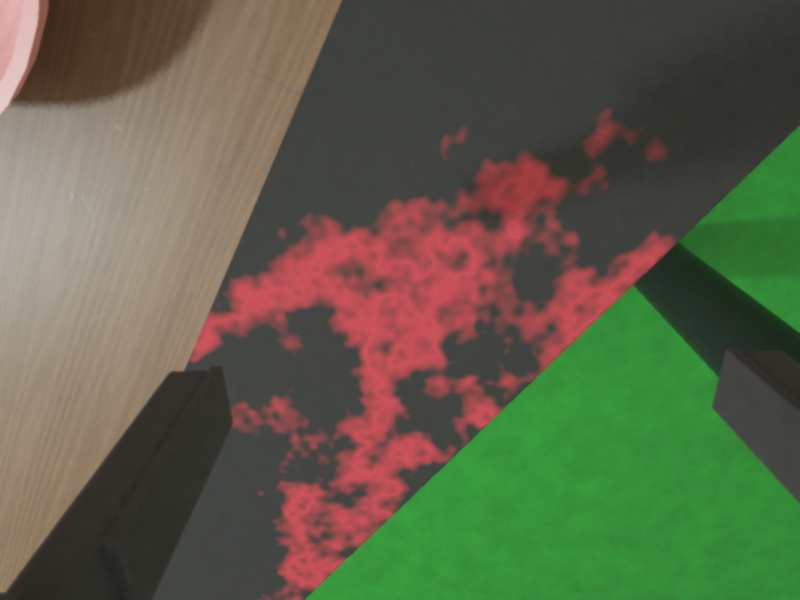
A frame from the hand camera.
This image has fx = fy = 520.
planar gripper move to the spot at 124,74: 9cm left; 6cm up
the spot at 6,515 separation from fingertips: 22cm
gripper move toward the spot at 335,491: 4cm left; 10cm down; 7cm forward
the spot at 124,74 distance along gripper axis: 6cm
